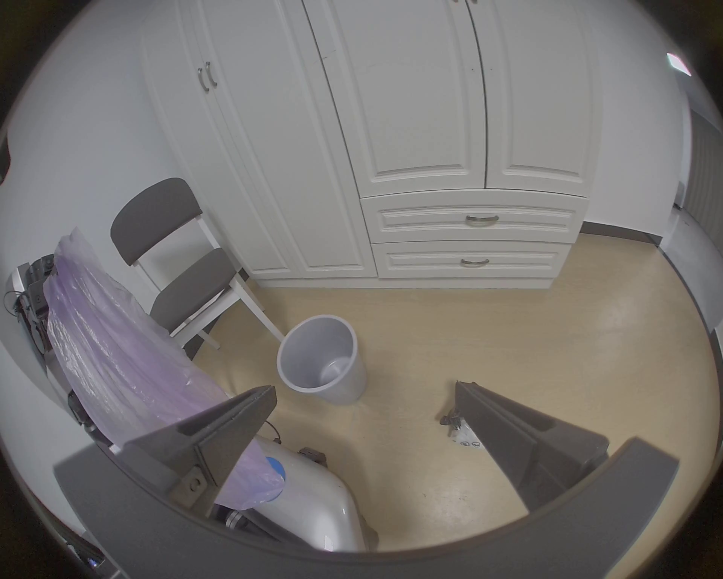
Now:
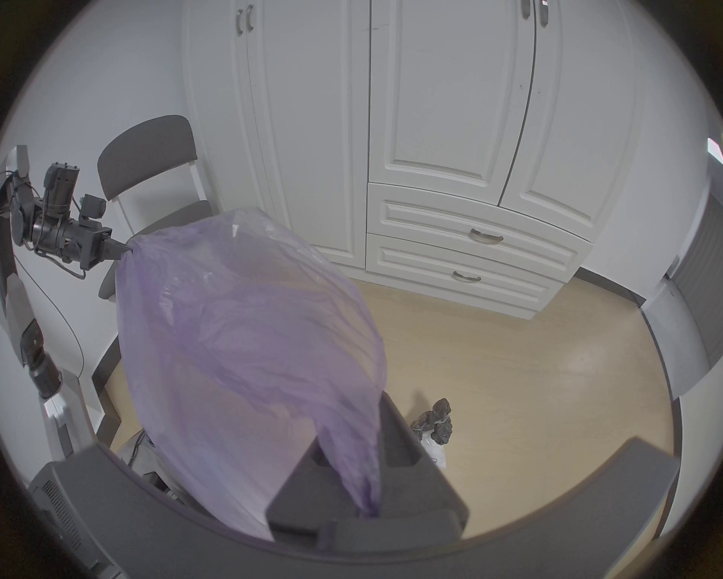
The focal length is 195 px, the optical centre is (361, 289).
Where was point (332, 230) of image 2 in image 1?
[339, 249]
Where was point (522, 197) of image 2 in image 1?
[505, 173]
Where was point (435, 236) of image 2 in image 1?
[434, 232]
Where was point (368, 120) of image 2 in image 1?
[344, 144]
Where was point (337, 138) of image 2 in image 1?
[321, 166]
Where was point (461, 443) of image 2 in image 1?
hidden
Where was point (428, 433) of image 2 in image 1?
[464, 419]
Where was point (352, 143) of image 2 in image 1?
[336, 168]
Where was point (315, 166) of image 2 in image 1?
[309, 195]
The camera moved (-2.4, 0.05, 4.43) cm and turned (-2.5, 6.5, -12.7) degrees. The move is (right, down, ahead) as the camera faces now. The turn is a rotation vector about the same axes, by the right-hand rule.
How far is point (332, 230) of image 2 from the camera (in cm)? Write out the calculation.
Same point in image 1: (339, 249)
Lens distortion: small
Corrected for the turn = (339, 249) rotated by (2.5, -6.5, 12.7) degrees = (327, 233)
Shift in x = 327 - 332 = -5 px, too small to triangulate
Estimated depth ≈ 73.6 cm
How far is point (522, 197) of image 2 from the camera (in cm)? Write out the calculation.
Same point in image 1: (505, 173)
Lens distortion: too large to triangulate
Estimated depth ≈ 42.9 cm
